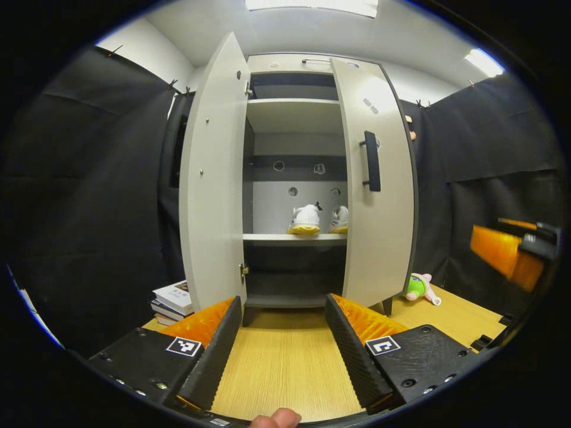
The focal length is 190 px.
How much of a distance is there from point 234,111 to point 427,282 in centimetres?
96.3

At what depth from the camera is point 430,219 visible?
83.8cm

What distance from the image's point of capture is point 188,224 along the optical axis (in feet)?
0.78

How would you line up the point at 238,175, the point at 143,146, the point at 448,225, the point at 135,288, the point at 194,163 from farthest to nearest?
the point at 448,225 → the point at 143,146 → the point at 135,288 → the point at 238,175 → the point at 194,163

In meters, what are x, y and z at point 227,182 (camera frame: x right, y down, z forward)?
(-0.128, -0.078, 0.400)

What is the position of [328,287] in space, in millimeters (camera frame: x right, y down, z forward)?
(135, 262, 546)

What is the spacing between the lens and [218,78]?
0.27 m

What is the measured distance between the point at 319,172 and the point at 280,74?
1.602 ft

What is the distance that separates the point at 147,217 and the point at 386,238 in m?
0.98

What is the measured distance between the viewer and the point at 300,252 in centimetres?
72.6

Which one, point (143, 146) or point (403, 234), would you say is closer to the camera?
point (403, 234)

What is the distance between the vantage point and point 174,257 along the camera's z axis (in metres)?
0.89

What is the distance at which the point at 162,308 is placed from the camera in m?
0.44

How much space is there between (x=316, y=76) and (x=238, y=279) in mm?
814

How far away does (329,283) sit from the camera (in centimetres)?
57.7

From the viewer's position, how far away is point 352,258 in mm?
327
